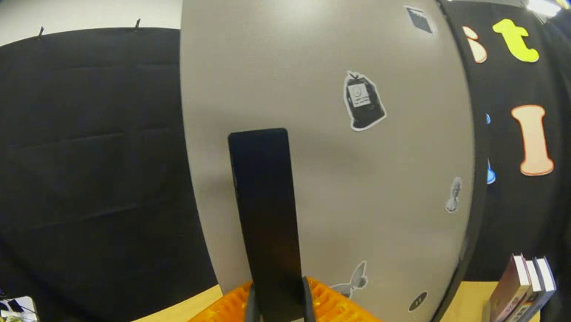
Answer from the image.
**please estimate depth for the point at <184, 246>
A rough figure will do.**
103 cm

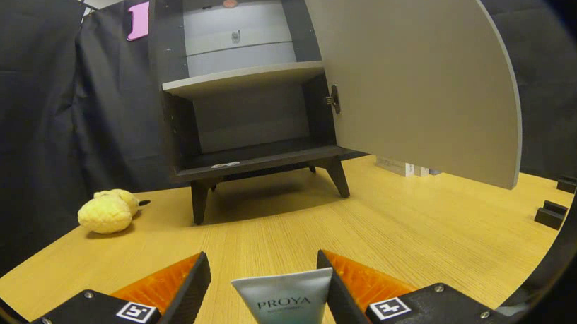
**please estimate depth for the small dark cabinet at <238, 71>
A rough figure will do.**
39 cm

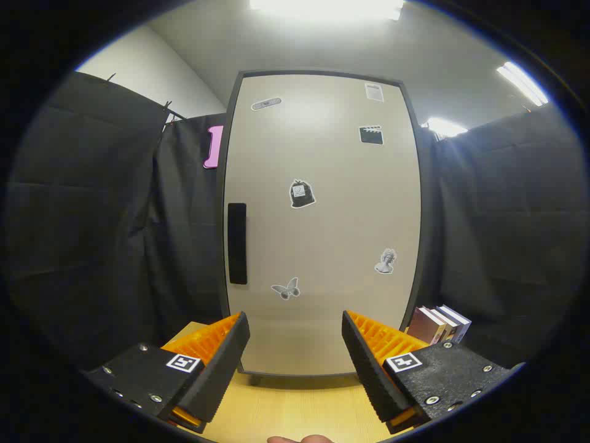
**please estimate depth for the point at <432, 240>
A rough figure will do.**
100 cm

